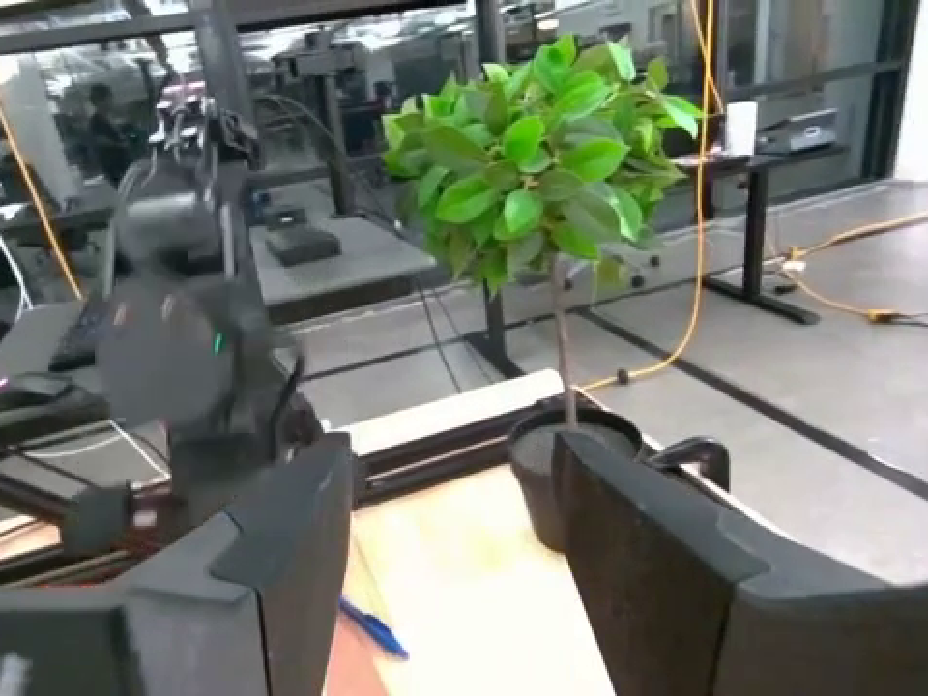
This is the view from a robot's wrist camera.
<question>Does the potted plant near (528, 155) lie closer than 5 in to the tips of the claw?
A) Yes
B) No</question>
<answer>B) No</answer>
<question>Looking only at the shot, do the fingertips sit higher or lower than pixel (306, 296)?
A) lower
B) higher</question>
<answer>A) lower</answer>
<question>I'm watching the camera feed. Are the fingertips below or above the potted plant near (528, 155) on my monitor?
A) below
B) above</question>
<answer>A) below</answer>
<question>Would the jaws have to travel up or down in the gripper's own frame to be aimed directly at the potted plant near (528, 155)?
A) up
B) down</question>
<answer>A) up</answer>
